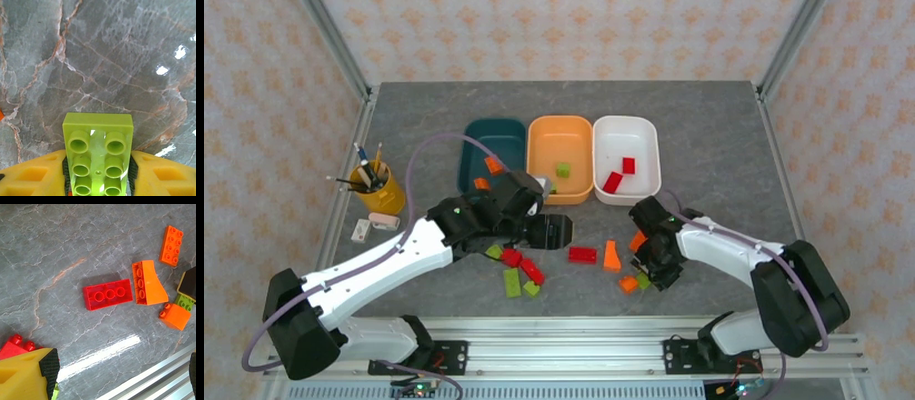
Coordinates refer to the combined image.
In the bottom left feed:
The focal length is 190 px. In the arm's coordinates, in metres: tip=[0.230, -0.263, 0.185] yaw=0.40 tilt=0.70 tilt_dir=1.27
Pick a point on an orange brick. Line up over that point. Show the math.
Orange brick: at (175, 316)
Where the gripper would land: (61, 321)
Gap right in the picture ≈ 0.167 m
Gap up in the picture ≈ 0.000 m
Picture right, in the arm's axes = (cos(yaw), sin(yaw)) = (cos(0.40), sin(0.40)) = (0.921, 0.389)
Picture up, in the arm's axes = (-sin(yaw), cos(yaw)) = (-0.389, 0.921)
Move = gap right · picture right + gap up · picture up = 0.167 · (0.921, 0.389) + 0.000 · (-0.389, 0.921) = (0.154, 0.065) m
Target = tip + move = (0.230, -0.263) + (0.154, 0.065) = (0.384, -0.198) m
Distance to move = √(0.154² + 0.065²) = 0.167 m
Lined up before the move (within 0.02 m)? 0.167 ≥ 0.02, so no
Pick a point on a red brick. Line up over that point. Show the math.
Red brick: at (108, 294)
Where the gripper would land: (61, 321)
Gap right in the picture ≈ 0.058 m
Gap up in the picture ≈ 0.035 m
Picture right, in the arm's axes = (cos(yaw), sin(yaw)) = (cos(0.40), sin(0.40)) = (0.921, 0.389)
Picture up, in the arm's axes = (-sin(yaw), cos(yaw)) = (-0.389, 0.921)
Move = gap right · picture right + gap up · picture up = 0.058 · (0.921, 0.389) + 0.035 · (-0.389, 0.921) = (0.040, 0.055) m
Target = tip + move = (0.230, -0.263) + (0.040, 0.055) = (0.270, -0.208) m
Distance to move = √(0.040² + 0.055²) = 0.068 m
Lined up before the move (within 0.02 m)? 0.068 ≥ 0.02, so no
